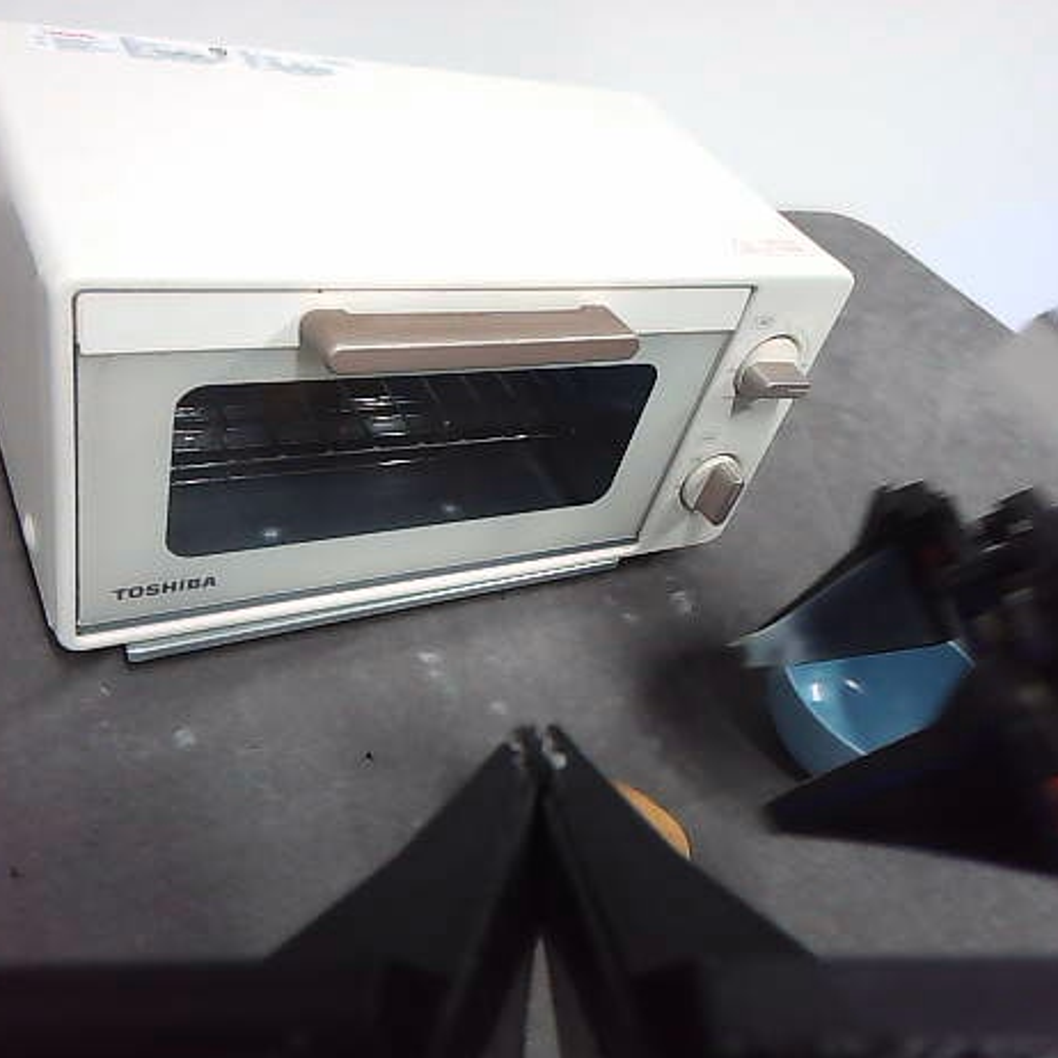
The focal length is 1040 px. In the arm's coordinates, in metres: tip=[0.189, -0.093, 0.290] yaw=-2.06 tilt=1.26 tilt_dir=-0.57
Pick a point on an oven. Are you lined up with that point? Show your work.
Oven: pixel (408, 342)
Spot straight below the gripper: below the image
Gap right in the image ≈ -0.026 m
Gap up in the image ≈ 0.257 m
Image right, in the arm's axes = (cos(yaw), sin(yaw)) = (cos(-2.06), sin(-2.06)) = (-0.470, -0.883)
Image up, in the arm's axes = (-sin(yaw), cos(yaw)) = (0.883, -0.470)
Move = gap right · image right + gap up · image up = -0.026 · (-0.470, -0.883) + 0.257 · (0.883, -0.470) = (0.239, -0.098) m
Target = tip + move = (0.189, -0.093) + (0.239, -0.098) = (0.428, -0.191) m
Length of the move = √(0.239² + (-0.098)²) = 0.258 m
Lined up (within 0.02 m)? 0.258 ≥ 0.02, so no
